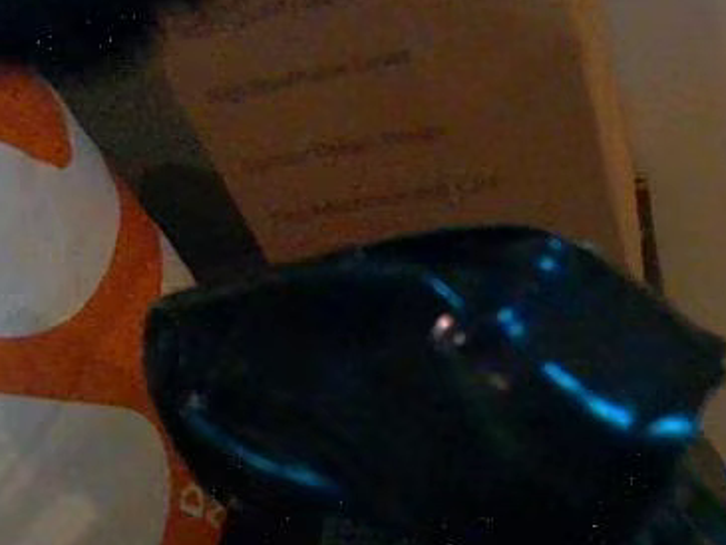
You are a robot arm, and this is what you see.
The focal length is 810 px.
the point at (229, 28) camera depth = 32 cm.
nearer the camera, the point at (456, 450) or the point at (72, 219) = The point at (456, 450).
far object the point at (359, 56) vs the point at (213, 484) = The point at (359, 56).
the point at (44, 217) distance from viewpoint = 30 cm.
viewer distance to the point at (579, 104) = 32 cm.
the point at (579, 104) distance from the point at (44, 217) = 21 cm.
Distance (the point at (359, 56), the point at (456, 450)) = 28 cm.
